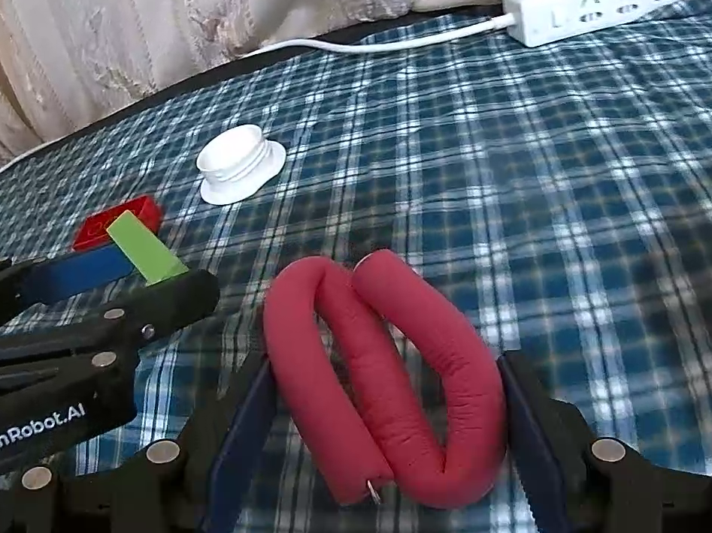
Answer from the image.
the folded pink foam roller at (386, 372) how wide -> 5.1 centimetres
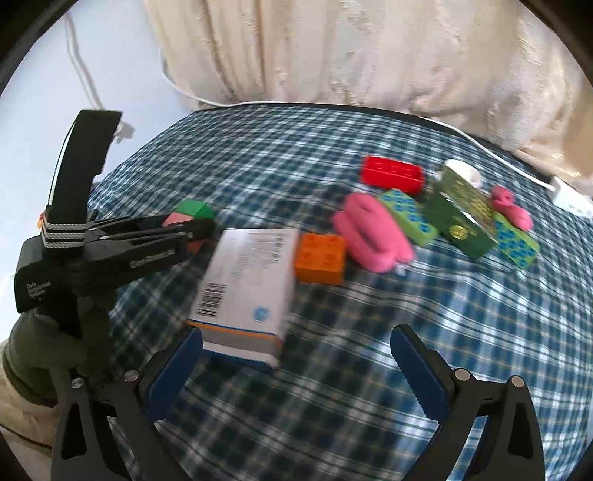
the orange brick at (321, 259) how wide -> 3.6 centimetres
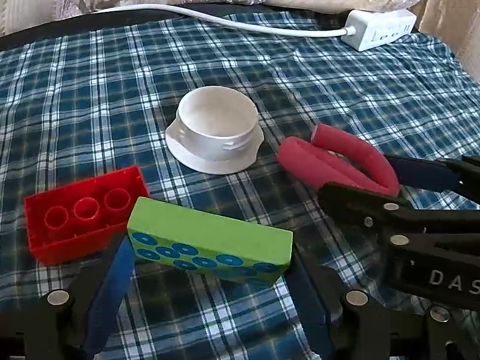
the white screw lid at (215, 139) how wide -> 5.8 centimetres
